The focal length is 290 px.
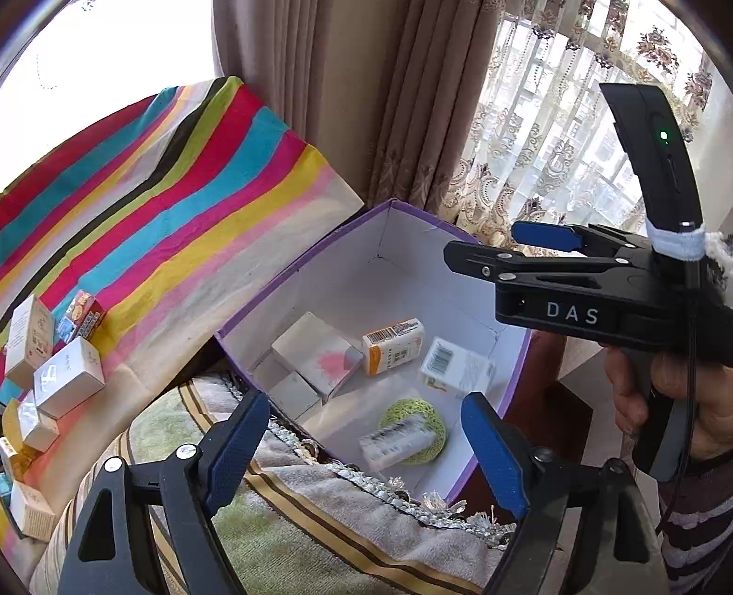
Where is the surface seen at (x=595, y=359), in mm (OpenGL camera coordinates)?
(762, -190, -717)

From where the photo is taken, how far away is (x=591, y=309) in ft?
0.258

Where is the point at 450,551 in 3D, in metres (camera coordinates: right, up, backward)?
(0.038, -0.111, -0.085)

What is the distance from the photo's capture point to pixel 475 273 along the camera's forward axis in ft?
0.483

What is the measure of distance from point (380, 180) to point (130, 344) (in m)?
0.998

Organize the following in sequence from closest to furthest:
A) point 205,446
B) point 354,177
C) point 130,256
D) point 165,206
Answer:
point 205,446 < point 130,256 < point 165,206 < point 354,177

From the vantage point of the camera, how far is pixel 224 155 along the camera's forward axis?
388 mm

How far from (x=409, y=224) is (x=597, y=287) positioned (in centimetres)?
33.4

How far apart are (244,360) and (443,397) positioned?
9.47 inches

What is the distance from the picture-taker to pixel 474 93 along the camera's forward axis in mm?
663

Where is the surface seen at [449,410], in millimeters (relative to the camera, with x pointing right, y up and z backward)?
(103, -138, -327)

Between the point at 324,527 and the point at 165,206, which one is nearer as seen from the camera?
the point at 324,527

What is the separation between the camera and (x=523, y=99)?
66.4 cm

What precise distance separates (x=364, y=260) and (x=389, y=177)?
0.696 meters

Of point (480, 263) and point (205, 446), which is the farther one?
point (480, 263)

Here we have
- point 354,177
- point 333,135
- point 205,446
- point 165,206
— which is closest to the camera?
point 205,446

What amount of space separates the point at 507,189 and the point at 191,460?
3.568ft

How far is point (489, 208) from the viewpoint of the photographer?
0.996 meters

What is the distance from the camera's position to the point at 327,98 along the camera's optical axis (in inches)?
25.77

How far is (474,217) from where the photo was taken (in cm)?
107.5

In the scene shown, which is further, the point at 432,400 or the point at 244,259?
the point at 432,400

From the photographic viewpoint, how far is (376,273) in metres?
0.444

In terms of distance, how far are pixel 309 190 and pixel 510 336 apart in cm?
33.8
